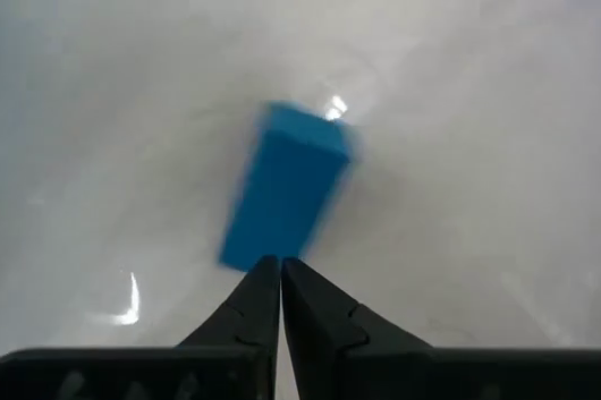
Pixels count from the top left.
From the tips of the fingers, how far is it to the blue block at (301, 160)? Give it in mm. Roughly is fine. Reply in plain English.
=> Straight-line range from the fingertips to the blue block: 38 millimeters.
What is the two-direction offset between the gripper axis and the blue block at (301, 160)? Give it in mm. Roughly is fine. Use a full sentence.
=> The in-plane displacement from the gripper axis to the blue block at (301, 160) amounts to 8 millimeters right and 28 millimeters up.
